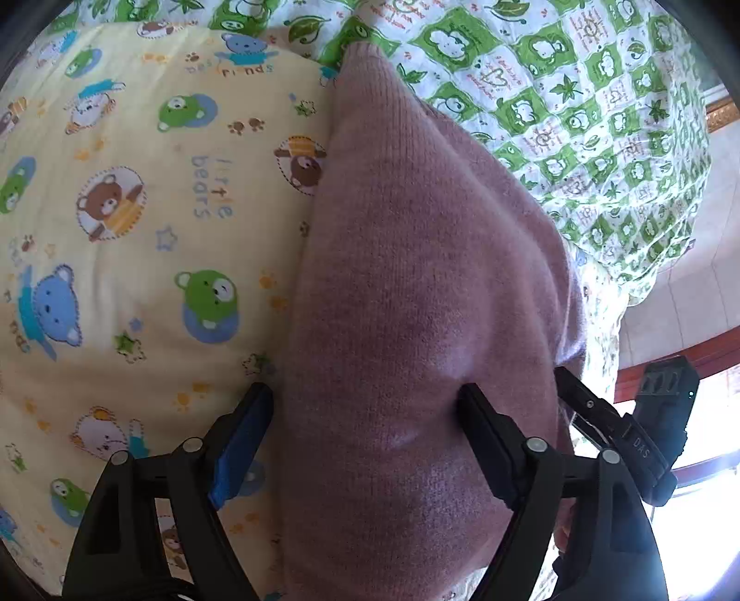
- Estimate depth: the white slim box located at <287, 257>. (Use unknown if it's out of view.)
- unknown
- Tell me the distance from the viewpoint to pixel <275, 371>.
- Approx. 10.0 centimeters
